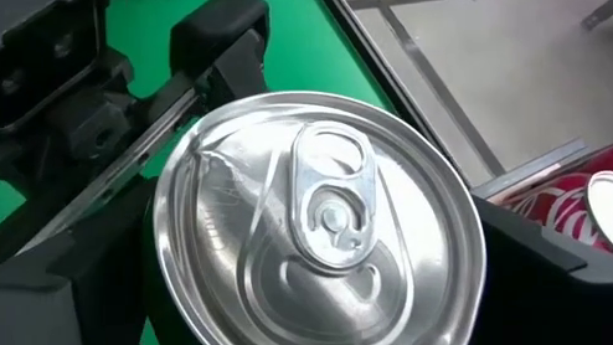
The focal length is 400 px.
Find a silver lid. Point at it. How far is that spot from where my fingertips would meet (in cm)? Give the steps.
Where the fingertips would meet: pixel (301, 197), depth ≈ 10.9 cm
Silver lid: pixel (318, 230), depth ≈ 6.5 cm
Forward = object depth - fingertip depth = 6.5 - 10.9 = -4.4 cm
Right of the fingertips ≈ -0.2 cm
Down from the fingertips ≈ -0.2 cm
Total distance = √(forward² + right² + down²) = √((-4.4)² + (-0.2)² + (-0.2)²) = 4.4 cm
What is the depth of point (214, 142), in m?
0.074
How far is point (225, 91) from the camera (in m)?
0.163
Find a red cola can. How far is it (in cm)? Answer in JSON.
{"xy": [552, 205], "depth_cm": 22.4}
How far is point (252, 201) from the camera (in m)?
0.068
